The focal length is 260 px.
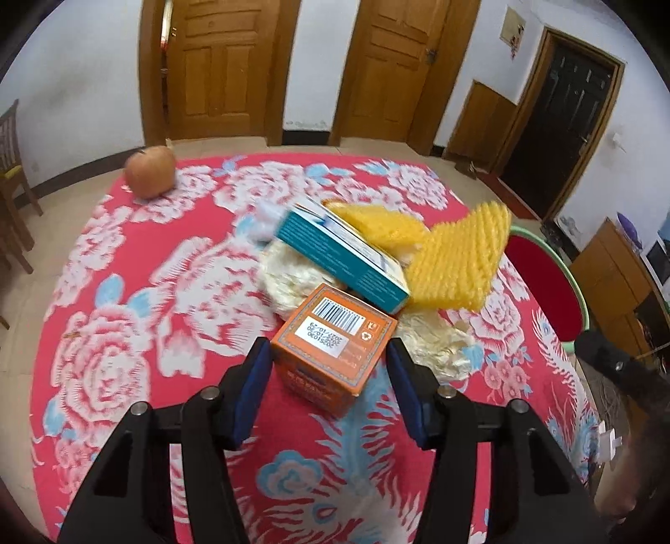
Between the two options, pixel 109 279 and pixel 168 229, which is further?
pixel 168 229

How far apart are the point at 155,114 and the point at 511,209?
2.856m

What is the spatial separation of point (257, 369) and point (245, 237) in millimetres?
167

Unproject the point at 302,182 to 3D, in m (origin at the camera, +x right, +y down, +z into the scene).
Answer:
(-0.038, -0.122, 0.315)

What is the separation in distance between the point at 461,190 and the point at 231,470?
2087 mm

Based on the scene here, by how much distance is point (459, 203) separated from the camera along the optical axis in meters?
0.371

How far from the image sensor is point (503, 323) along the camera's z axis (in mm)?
221

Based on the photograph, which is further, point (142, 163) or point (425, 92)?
point (425, 92)

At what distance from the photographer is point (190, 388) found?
138 millimetres

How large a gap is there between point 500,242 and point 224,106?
202.3 cm

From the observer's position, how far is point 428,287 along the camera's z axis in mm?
143

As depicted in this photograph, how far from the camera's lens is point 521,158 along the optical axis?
6.474 feet

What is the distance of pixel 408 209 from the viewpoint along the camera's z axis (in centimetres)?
31.8

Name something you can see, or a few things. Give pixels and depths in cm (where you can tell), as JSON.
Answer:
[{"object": "teal box", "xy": [348, 260], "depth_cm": 14.5}, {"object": "orange box", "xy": [331, 347], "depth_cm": 10.7}, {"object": "table", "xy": [138, 260], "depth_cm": 19.4}, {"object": "yellow foam net", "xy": [457, 264]}, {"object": "crumpled tissue", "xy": [436, 339], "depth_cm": 14.1}]

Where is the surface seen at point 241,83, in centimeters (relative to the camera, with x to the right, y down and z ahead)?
(-63.3, -135.8, 135.4)

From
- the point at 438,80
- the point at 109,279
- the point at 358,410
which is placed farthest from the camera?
the point at 438,80

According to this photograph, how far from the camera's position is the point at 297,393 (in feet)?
0.449

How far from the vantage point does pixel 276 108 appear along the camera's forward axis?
4.657ft
